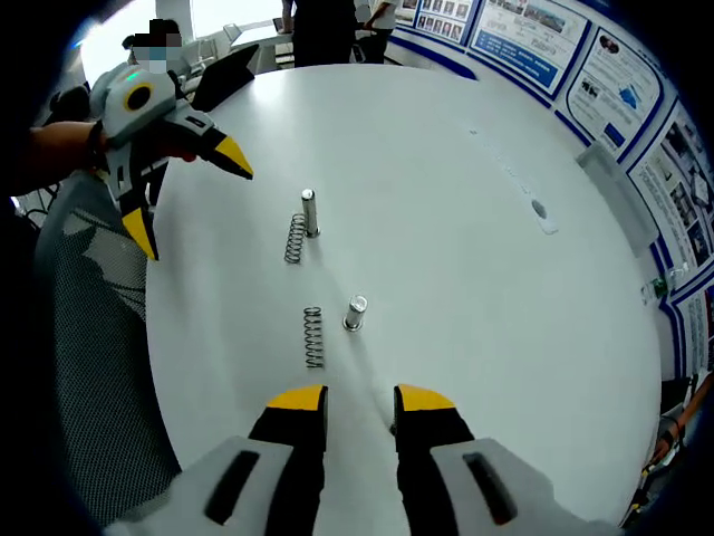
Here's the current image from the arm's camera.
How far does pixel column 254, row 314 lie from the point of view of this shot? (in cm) 20 cm.
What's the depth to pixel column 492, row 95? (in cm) 59 cm.
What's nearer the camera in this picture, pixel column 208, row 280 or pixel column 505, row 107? Pixel column 208, row 280.
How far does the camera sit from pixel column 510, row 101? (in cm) 62 cm.
